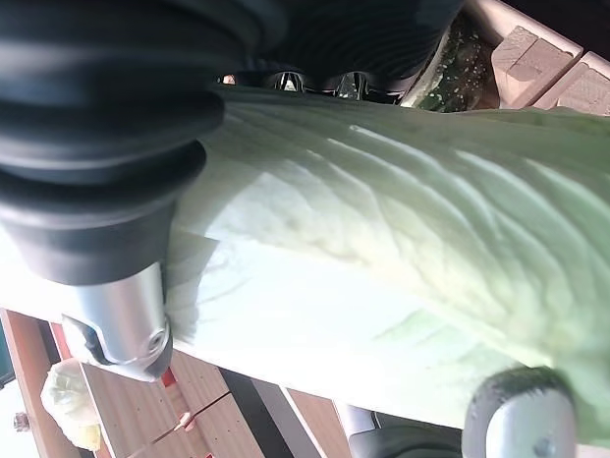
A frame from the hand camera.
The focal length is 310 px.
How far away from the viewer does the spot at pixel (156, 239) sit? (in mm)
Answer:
72
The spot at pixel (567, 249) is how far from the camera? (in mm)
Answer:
83
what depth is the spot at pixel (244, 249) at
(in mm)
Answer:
87
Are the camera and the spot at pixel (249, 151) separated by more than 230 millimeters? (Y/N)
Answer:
N.
